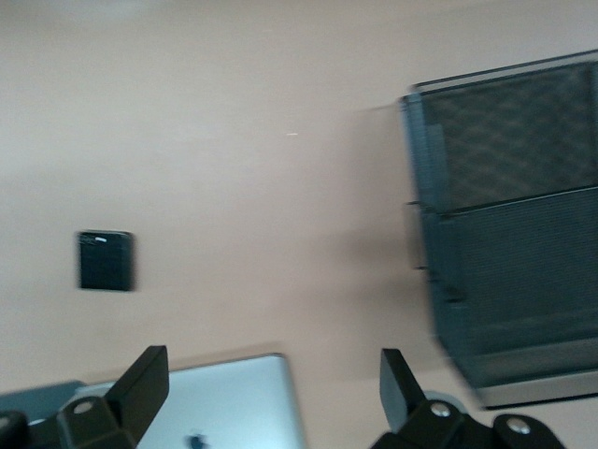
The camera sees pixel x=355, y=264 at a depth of 0.492 m.
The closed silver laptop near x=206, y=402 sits 0.521 m from the camera.
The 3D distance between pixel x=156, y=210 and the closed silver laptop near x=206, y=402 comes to 0.284 m.
